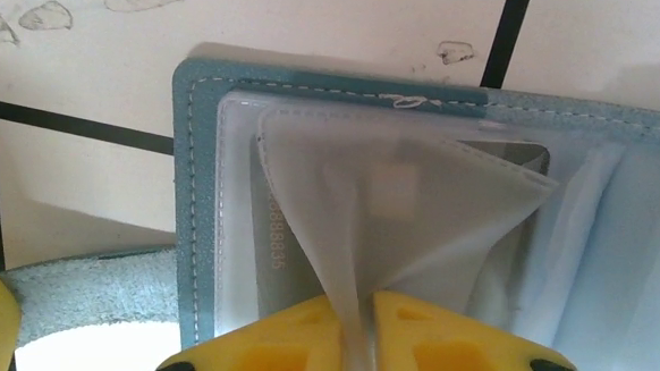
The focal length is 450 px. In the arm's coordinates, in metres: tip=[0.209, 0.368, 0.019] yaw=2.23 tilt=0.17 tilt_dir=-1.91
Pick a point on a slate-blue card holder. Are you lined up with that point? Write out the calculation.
Slate-blue card holder: at (196, 214)
Going straight down, the gripper lands at: (359, 316)
Error right in the image ≈ -0.034 m
Error up in the image ≈ 0.021 m
Image right, in the arm's axes = (cos(yaw), sin(yaw)) = (cos(2.23), sin(2.23)) = (-0.612, 0.790)
Image up, in the arm's axes = (-sin(yaw), cos(yaw)) = (-0.790, -0.612)
Move = error right · image right + error up · image up = -0.034 · (-0.612, 0.790) + 0.021 · (-0.790, -0.612) = (0.004, -0.040) m
New position = tip + move = (0.209, 0.368) + (0.004, -0.040) = (0.213, 0.328) m
Distance to move = √(0.004² + (-0.040)²) = 0.040 m
Lined up (within 0.02 m)? 0.040 ≥ 0.02, so no
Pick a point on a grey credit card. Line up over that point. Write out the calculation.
Grey credit card: at (273, 254)
Going straight down, the gripper lands at: (359, 316)
Error right in the image ≈ -0.017 m
Error up in the image ≈ 0.013 m
Image right, in the arm's axes = (cos(yaw), sin(yaw)) = (cos(2.23), sin(2.23)) = (-0.612, 0.790)
Image up, in the arm's axes = (-sin(yaw), cos(yaw)) = (-0.790, -0.612)
Move = error right · image right + error up · image up = -0.017 · (-0.612, 0.790) + 0.013 · (-0.790, -0.612) = (0.000, -0.021) m
New position = tip + move = (0.209, 0.368) + (0.000, -0.021) = (0.209, 0.347) m
Distance to move = √(0.000² + (-0.021)²) = 0.021 m
Lined up already (within 0.02 m)? 0.021 ≥ 0.02, so no
